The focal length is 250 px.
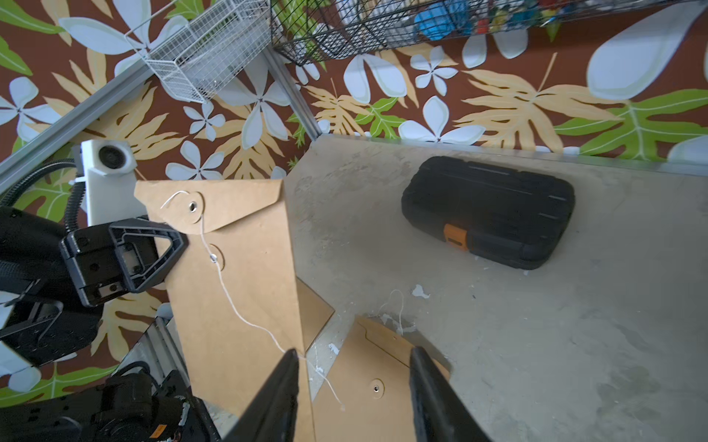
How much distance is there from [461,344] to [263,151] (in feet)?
2.44

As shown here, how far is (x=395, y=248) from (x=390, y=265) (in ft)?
0.11

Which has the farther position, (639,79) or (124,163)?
(639,79)

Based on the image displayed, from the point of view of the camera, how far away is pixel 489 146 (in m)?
0.57

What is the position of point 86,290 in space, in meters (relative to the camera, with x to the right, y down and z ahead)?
(-0.240, 0.059, 0.224)

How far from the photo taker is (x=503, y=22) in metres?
0.28

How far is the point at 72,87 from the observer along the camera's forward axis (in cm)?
48.2

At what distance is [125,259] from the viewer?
0.24 meters

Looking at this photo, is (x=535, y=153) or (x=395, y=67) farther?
(x=395, y=67)

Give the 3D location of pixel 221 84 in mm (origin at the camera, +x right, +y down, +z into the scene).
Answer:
(-281, -272, 532)

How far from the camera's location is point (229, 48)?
530mm

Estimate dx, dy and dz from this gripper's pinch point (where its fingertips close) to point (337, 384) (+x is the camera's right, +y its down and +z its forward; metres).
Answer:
(-0.025, 0.203, 0.317)

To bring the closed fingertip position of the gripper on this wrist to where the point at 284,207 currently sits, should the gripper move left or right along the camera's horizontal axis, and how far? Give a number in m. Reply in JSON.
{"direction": "left", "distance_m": 0.046}

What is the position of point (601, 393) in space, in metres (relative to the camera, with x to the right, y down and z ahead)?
(0.289, 0.188, 0.288)

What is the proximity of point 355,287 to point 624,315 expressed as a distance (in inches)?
15.22

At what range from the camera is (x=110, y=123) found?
535 millimetres

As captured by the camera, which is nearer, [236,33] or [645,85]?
[645,85]

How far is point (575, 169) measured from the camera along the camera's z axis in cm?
44.4

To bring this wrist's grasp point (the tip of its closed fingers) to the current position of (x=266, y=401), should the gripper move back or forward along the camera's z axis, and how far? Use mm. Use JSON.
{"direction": "back", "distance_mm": 27}

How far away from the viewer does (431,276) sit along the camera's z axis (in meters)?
0.45

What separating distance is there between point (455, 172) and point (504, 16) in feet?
0.75

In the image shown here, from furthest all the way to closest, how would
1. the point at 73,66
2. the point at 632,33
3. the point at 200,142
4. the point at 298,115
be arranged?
the point at 298,115 > the point at 200,142 > the point at 73,66 > the point at 632,33

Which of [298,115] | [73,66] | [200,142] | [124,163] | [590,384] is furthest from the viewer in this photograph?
[298,115]

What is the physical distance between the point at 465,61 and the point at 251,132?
611mm

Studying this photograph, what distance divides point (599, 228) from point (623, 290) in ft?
0.30

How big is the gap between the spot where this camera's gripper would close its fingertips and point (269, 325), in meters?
0.13

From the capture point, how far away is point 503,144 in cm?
54.8
